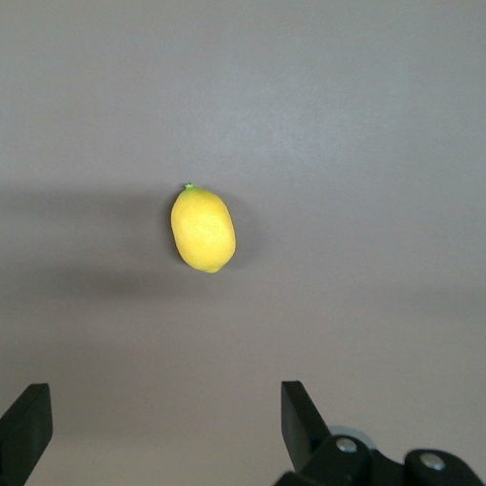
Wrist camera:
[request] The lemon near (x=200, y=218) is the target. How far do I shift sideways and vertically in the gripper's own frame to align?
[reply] Aligning the claw with the lemon near (x=200, y=218) in the gripper's own frame takes 0.8 inches to the right and 2.4 inches up.
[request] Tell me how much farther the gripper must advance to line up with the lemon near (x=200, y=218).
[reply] Along the tool axis, the lemon near (x=200, y=218) sits beyond the tool tip by 8.6 inches.
